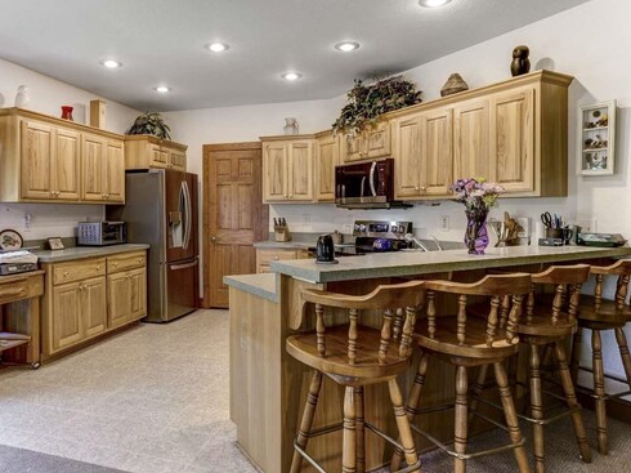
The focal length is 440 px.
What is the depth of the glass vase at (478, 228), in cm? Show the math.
Opposite edges: (477, 208), (477, 254)
Actual size ≈ 25.3 cm
Size in the image = 254 - 208 = 46 px
Distance = focal length · actual size / size in the image = 440 · 25.3 / 46 = 242.0 cm
